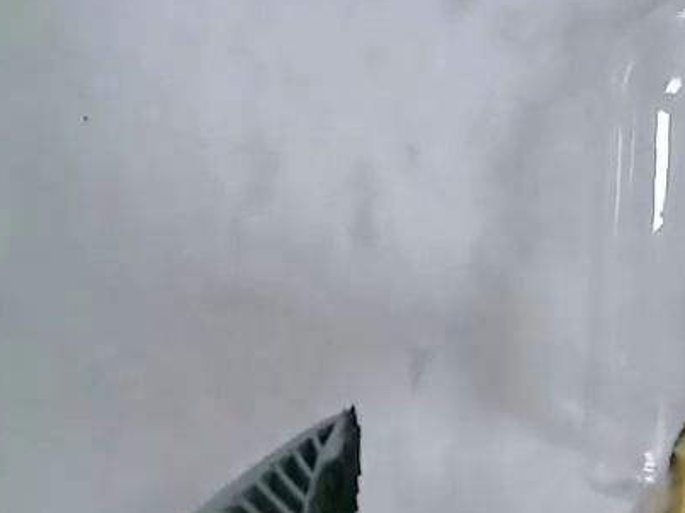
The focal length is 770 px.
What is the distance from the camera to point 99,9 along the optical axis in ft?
0.626

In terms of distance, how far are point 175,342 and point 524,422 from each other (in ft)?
0.261

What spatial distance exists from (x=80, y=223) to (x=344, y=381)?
7.0 centimetres

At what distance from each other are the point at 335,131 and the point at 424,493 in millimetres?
83

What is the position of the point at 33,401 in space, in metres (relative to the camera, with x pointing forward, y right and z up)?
(0.178, -0.069, -0.033)

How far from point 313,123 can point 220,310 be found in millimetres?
47

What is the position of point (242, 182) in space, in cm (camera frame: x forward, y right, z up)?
(17.9, -2.3, 1.7)

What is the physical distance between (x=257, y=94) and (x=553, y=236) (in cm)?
7.5

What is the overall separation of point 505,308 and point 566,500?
0.044 metres

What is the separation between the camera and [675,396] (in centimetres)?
15.8

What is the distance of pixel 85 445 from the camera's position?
175mm

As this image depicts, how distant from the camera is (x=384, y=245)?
0.566 feet

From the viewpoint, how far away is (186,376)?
174 millimetres

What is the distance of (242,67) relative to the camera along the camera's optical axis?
184 mm

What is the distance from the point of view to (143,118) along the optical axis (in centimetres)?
18.5

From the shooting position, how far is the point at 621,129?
0.169m

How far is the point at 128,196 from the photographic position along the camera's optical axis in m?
0.183

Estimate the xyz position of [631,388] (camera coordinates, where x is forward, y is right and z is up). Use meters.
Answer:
(0.159, 0.062, -0.028)
